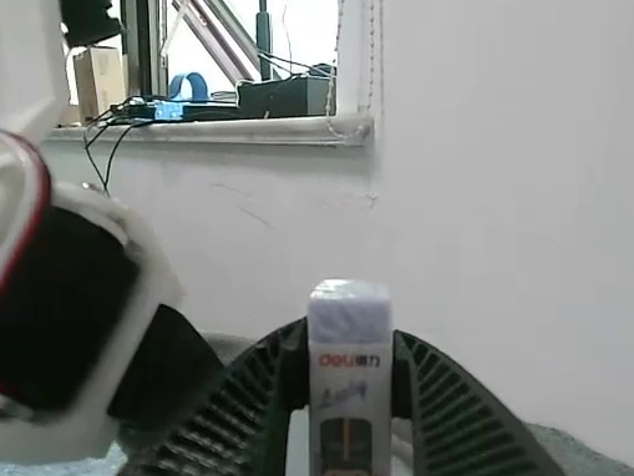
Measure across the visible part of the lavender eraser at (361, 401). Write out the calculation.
Physical size ≈ 1.7 cm
Edges: (309, 401), (390, 401)
Apparent size = 390 - 309 = 81 px
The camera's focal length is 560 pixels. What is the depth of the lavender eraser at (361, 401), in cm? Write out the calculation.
Distance = focal length · physical size / apparent size = 560 · 1.7 / 81 = 11.8 cm
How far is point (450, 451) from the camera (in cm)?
8.8
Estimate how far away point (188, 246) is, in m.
0.930
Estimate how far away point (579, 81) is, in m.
0.444
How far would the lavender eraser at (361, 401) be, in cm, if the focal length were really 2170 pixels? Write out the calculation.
Distance = focal length · physical size / apparent size = 2170 · 1.7 / 81 = 45.5 cm
